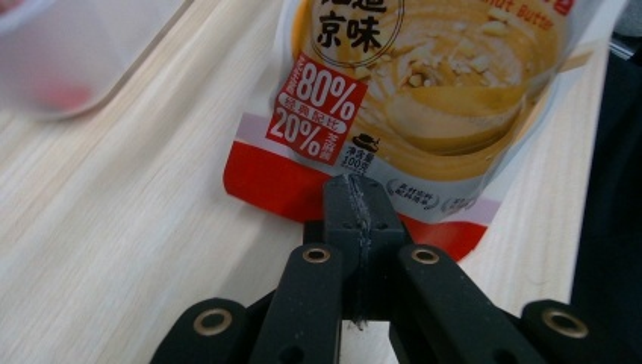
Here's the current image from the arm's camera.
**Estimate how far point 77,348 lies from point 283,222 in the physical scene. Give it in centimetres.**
7.6 centimetres.

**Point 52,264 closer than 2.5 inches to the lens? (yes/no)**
No.

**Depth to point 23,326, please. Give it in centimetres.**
10.2 centimetres.

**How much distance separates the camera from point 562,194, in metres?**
0.144 metres.

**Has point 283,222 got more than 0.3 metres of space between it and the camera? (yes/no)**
No.

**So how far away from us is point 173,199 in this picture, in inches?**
4.8 inches.

